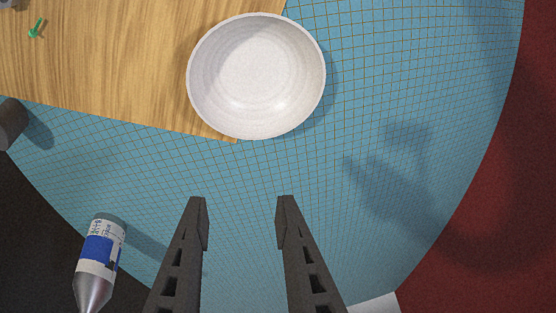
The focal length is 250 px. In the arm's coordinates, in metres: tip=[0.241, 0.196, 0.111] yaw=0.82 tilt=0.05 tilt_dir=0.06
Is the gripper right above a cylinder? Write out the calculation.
Cylinder: at (6, 124)
Where the gripper would land: (232, 56)
Gap right in the picture ≈ -0.293 m
Gap up in the picture ≈ -0.037 m
Picture right, in the arm's axes = (cos(yaw), sin(yaw)) = (cos(0.82), sin(0.82)) = (0.682, 0.731)
Picture up, in the arm's axes = (-sin(yaw), cos(yaw)) = (-0.731, 0.682)
Move = gap right × picture right + gap up × picture up = -0.293 × (0.682, 0.731) + (-0.037) × (-0.731, 0.682) = (-0.173, -0.239) m
Target = tip + move = (0.241, 0.196) + (-0.173, -0.239) = (0.068, -0.043) m
Distance to move = √((-0.173)² + (-0.239)²) = 0.295 m
Lined up (within 0.02 m)? 0.295 ≥ 0.02, so no
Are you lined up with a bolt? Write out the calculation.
Bolt: at (34, 31)
Where the gripper would land: (232, 56)
Gap right in the picture ≈ -0.219 m
Gap up in the picture ≈ 0.058 m
Picture right, in the arm's axes = (cos(yaw), sin(yaw)) = (cos(0.82), sin(0.82)) = (0.682, 0.731)
Picture up, in the arm's axes = (-sin(yaw), cos(yaw)) = (-0.731, 0.682)
Move = gap right × picture right + gap up × picture up = -0.219 × (0.682, 0.731) + 0.058 × (-0.731, 0.682) = (-0.192, -0.121) m
Target = tip + move = (0.241, 0.196) + (-0.192, -0.121) = (0.049, 0.075) m
Distance to move = √((-0.192)² + (-0.121)²) = 0.227 m
Lined up (within 0.02 m)? 0.227 ≥ 0.02, so no
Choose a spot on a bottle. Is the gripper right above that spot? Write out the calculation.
Bottle: at (99, 262)
Where the gripper would land: (232, 56)
Gap right in the picture ≈ -0.224 m
Gap up in the picture ≈ -0.267 m
Picture right, in the arm's axes = (cos(yaw), sin(yaw)) = (cos(0.82), sin(0.82)) = (0.682, 0.731)
Picture up, in the arm's axes = (-sin(yaw), cos(yaw)) = (-0.731, 0.682)
Move = gap right × picture right + gap up × picture up = -0.224 × (0.682, 0.731) + (-0.267) × (-0.731, 0.682) = (0.042, -0.346) m
Target = tip + move = (0.241, 0.196) + (0.042, -0.346) = (0.283, -0.150) m
Distance to move = √(0.042² + (-0.346)²) = 0.349 m
Lined up (within 0.02 m)? 0.349 ≥ 0.02, so no
